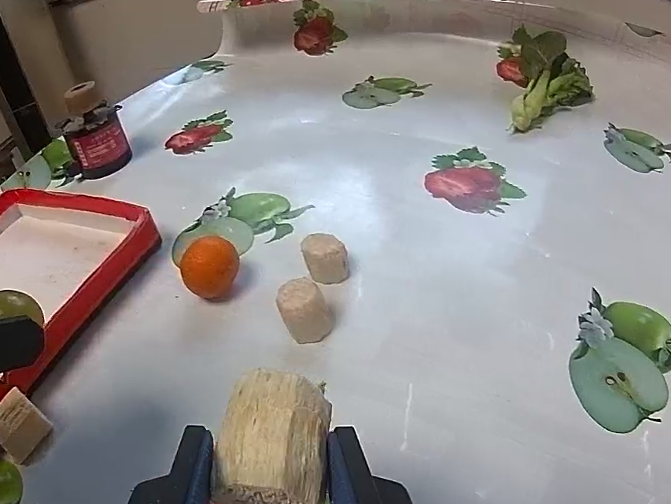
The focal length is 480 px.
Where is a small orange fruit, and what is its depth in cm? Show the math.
Location: (211, 262)
Opposite edges: (195, 294), (223, 238)
Apparent span = √((223 - 195)² + (294 - 238)²) = 63 px
Actual span ≈ 3.6 cm
Depth = focal length · actual span / apparent span = 480 · 3.6 / 63 = 27.4 cm
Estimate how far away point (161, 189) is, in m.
0.400
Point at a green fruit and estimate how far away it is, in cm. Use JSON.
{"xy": [617, 387], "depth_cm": 19.4}
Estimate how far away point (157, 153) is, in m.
0.455
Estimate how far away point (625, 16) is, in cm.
75.3
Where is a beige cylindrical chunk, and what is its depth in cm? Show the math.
Location: (268, 447)
Opposite edges: (216, 440), (323, 455)
Apparent span = √((323 - 216)² + (455 - 440)²) = 108 px
Actual span ≈ 2.6 cm
Depth = focal length · actual span / apparent span = 480 · 2.6 / 108 = 11.6 cm
